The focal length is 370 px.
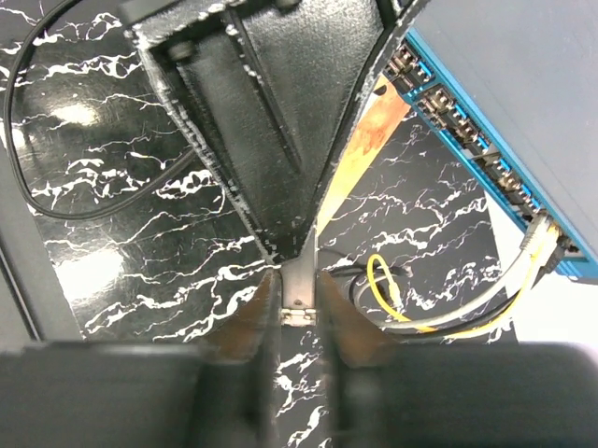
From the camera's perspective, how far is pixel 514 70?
25.5cm

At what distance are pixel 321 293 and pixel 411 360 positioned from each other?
0.08m

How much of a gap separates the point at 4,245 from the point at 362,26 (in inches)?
17.69

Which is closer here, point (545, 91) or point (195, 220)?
point (545, 91)

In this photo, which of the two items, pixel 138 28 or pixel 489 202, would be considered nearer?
pixel 138 28

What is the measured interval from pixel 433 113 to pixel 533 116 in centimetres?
7.7

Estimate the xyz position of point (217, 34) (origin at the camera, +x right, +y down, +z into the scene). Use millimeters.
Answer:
(-21, -48, 90)

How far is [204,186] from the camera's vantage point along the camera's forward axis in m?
0.48

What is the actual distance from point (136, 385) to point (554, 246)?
13.22 inches

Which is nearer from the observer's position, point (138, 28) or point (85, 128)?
point (138, 28)

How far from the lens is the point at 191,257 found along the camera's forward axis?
470 millimetres

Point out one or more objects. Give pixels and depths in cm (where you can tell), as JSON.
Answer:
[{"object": "yellow cables", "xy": [484, 329]}, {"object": "ports", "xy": [439, 107], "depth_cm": 24.8}, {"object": "plug", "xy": [297, 294], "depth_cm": 14.1}]

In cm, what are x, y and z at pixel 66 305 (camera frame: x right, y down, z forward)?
(-26.7, 8.8, 41.1)

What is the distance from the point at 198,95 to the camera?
0.10 m

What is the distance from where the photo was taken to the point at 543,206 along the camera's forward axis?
279 millimetres

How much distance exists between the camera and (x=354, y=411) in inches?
2.17

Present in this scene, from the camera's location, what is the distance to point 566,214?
277 millimetres

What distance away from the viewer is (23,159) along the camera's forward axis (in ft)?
1.29
